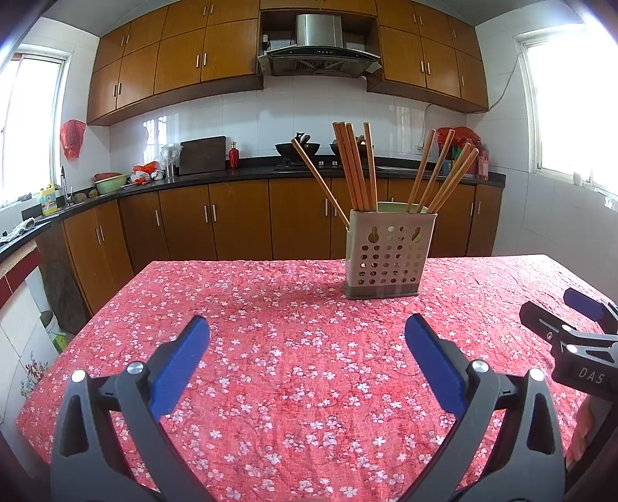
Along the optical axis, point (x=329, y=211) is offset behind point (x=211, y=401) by 1.28 m.
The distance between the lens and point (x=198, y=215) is 1.39 m.
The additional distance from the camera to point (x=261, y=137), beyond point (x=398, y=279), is 1.41 m.
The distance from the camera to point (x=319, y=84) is 1.63 m.
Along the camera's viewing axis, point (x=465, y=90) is 1.34 m out.
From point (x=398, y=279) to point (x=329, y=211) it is 1.15 m.
